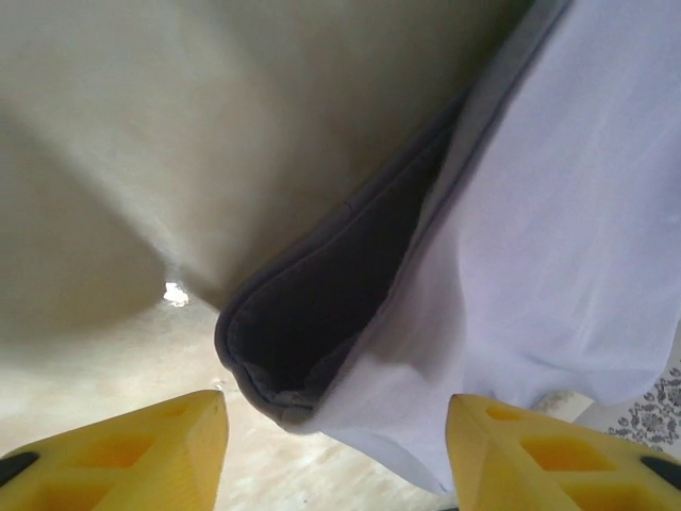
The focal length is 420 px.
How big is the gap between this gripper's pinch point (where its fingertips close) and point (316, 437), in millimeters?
99

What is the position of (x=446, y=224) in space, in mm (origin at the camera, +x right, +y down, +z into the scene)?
(29, -9, 106)

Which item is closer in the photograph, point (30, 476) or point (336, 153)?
point (30, 476)

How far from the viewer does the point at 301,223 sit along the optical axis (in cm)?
10.5

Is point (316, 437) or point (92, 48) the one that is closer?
point (92, 48)

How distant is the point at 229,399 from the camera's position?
0.431ft

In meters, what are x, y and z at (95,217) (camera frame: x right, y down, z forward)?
(-0.044, -0.008, 0.076)

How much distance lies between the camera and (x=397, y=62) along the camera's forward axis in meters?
0.093

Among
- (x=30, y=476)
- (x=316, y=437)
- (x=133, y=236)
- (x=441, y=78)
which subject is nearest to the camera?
(x=30, y=476)

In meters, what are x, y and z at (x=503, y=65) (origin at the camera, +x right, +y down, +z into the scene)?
(0.042, -0.047, 0.101)

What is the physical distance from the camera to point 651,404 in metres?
0.689

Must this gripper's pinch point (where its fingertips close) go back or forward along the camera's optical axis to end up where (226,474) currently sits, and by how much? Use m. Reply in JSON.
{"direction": "forward", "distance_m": 0.062}

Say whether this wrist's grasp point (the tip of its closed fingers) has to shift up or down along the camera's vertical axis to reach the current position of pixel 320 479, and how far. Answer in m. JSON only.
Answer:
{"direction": "down", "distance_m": 0.078}

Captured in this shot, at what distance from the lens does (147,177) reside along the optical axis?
0.252ft

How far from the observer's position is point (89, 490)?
2.31 inches

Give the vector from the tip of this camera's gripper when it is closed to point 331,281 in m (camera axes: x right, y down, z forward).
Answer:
(-0.001, -0.028, 0.026)

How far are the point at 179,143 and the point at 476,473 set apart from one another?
8.2cm

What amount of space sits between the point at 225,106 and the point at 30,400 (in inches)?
3.03

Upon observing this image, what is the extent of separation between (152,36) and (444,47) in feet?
0.214

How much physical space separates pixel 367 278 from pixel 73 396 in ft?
0.270

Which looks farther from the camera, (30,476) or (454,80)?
(454,80)

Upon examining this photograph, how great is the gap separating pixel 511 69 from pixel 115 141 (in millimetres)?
89

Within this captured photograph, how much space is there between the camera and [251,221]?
96 millimetres

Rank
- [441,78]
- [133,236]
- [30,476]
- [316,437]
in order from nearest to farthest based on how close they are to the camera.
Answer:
[30,476] < [133,236] < [441,78] < [316,437]

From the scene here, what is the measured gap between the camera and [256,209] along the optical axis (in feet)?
0.312

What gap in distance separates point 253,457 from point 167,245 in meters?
0.108

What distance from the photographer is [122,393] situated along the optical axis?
4.13 inches
